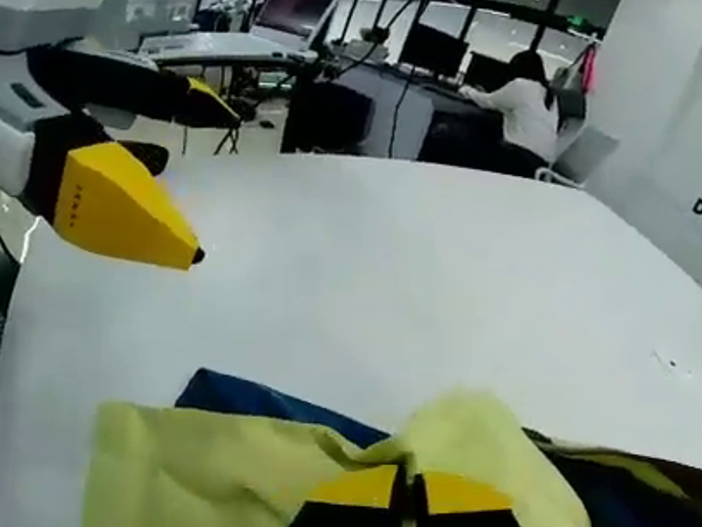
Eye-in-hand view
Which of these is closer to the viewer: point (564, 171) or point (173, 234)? point (173, 234)
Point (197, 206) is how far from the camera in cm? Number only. 31.8
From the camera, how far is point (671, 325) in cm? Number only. 37.6
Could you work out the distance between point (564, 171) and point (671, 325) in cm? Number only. 181.6
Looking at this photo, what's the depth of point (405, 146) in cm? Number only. 211.6
